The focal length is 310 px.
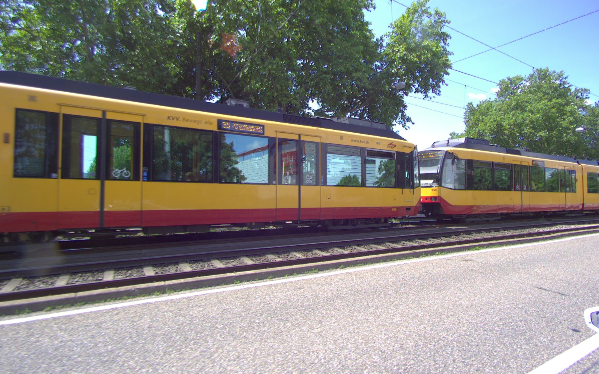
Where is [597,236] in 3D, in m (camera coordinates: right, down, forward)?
(9.67, 1.49, 10.03)

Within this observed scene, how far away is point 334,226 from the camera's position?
1243 centimetres

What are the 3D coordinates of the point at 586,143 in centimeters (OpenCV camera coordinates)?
(4466, -695, 4815)

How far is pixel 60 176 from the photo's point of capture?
6.43m

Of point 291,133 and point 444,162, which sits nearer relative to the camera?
point 291,133

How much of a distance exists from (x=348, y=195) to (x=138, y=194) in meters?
6.21

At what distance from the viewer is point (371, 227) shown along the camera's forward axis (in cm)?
1157

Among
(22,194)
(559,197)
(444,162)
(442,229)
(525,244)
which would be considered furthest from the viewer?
(559,197)

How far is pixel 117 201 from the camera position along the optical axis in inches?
273

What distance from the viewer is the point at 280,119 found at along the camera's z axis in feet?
30.3

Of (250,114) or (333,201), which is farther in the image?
(333,201)

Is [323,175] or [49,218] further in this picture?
[323,175]

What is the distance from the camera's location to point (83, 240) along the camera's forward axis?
22.1 ft

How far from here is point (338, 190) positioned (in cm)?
1007

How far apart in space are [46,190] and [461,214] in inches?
627

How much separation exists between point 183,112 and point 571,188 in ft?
76.4

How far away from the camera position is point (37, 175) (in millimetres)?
6272

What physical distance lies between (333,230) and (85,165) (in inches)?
286

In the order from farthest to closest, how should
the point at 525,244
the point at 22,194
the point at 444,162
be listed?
the point at 444,162 > the point at 525,244 > the point at 22,194

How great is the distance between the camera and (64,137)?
21.2ft

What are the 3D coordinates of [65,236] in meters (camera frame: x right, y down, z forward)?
(-5.15, 0.99, 6.71)

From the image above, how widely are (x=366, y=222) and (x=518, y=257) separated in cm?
492

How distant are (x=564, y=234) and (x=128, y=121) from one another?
13.5 metres
